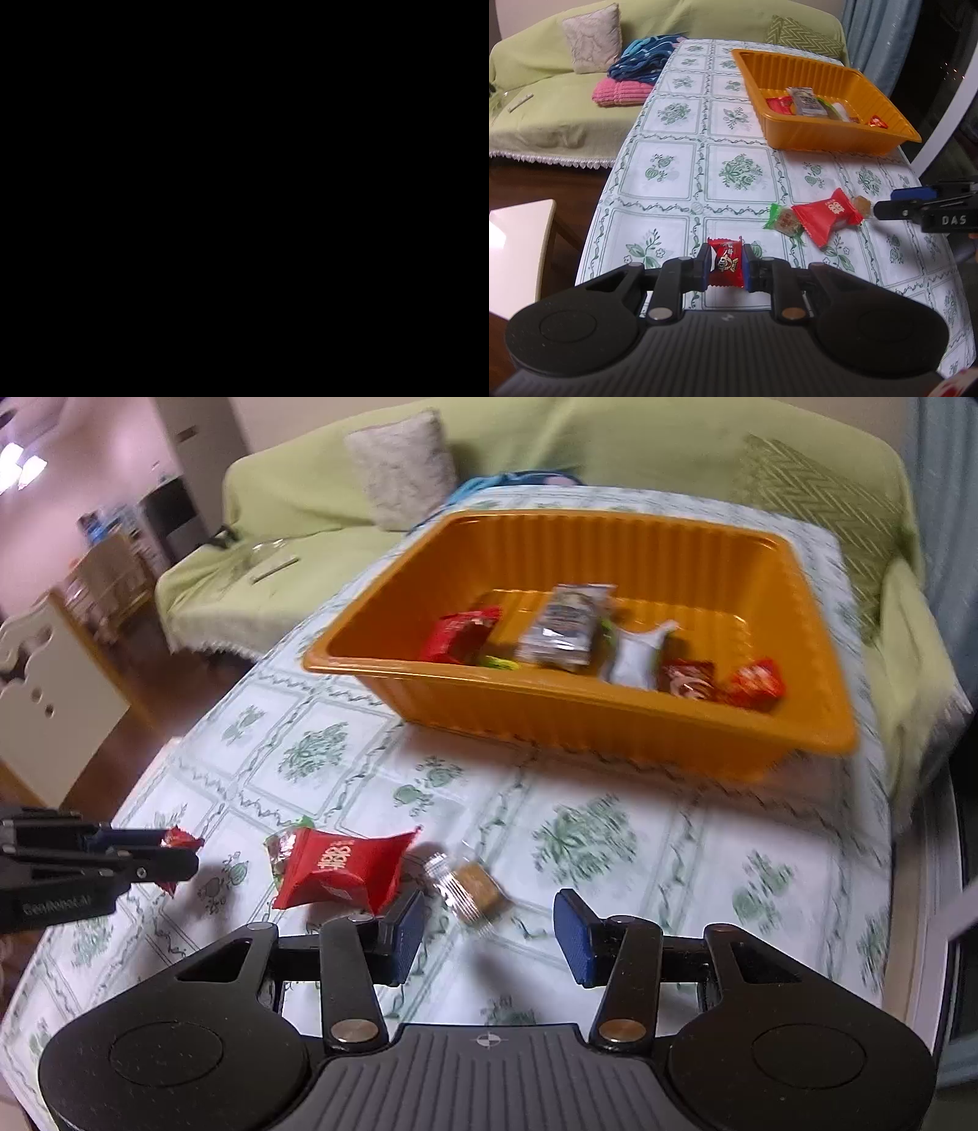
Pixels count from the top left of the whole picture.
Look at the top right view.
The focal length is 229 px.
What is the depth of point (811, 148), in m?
0.278
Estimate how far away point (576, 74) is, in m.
1.097
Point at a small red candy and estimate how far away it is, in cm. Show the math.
Location: (727, 263)
Opposite edges: (725, 238), (727, 287)
Apparent size = sqrt((727 - 725)**2 + (287 - 238)**2) = 49 px
Physical size ~ 3.2 cm
Depth = focal length * physical size / apparent size = 229 * 3.2 / 49 = 15.0 cm
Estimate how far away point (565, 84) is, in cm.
102.3
